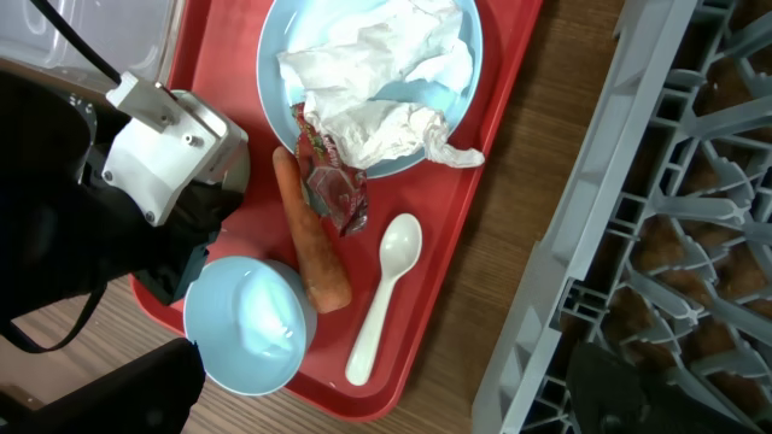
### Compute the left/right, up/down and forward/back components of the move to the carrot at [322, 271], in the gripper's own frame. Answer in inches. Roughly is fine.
Go 2 inches to the left, 4 inches down and 8 inches forward.

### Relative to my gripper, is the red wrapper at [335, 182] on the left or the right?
Going by the photo, left.

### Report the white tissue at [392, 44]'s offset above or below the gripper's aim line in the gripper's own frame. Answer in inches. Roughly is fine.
Move the gripper 3 inches up.

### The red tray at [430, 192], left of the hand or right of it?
That's right.

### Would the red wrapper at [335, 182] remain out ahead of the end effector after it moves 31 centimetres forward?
no

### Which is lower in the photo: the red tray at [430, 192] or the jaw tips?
The jaw tips are lower in the photo.

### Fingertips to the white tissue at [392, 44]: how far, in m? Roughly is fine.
Close to 0.24 metres.

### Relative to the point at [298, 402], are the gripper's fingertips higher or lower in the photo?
The gripper's fingertips are higher in the photo.

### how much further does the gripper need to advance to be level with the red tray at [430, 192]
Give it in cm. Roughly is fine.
22 centimetres forward.

